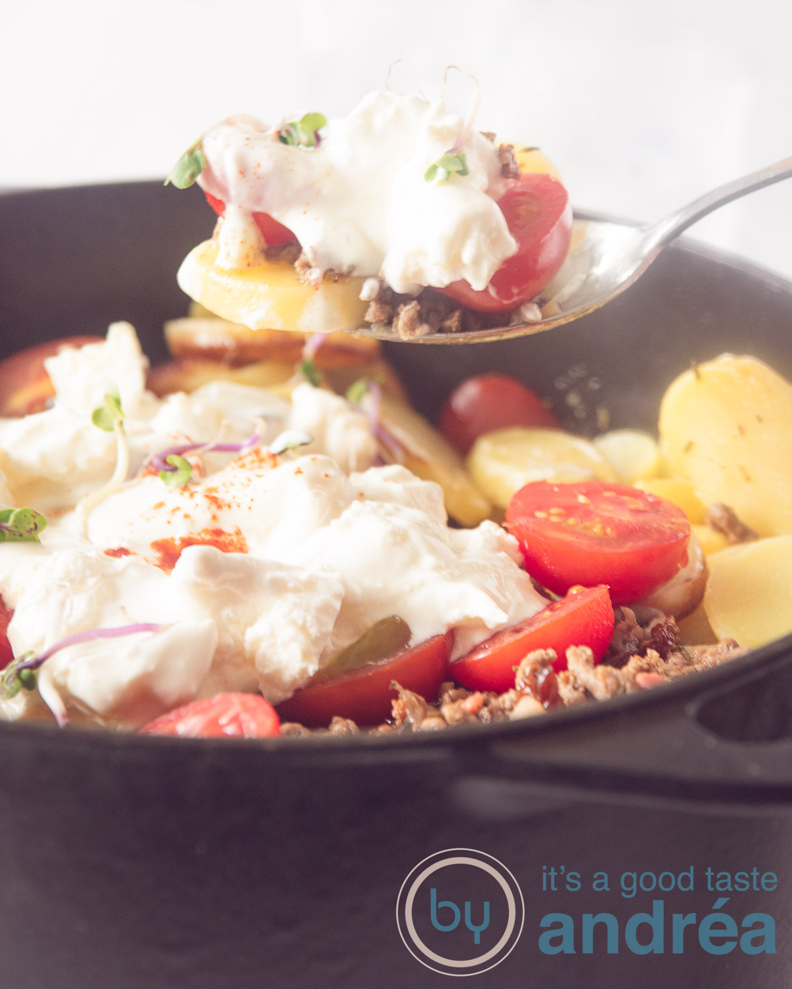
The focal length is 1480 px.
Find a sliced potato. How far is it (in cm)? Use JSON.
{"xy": [261, 343], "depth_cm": 33.6}
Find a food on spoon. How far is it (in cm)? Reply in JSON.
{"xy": [372, 219], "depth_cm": 26.1}
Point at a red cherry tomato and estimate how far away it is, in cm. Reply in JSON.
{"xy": [599, 536], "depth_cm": 26.5}
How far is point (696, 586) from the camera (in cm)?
27.2
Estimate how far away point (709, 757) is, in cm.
18.9
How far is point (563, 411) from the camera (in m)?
0.35
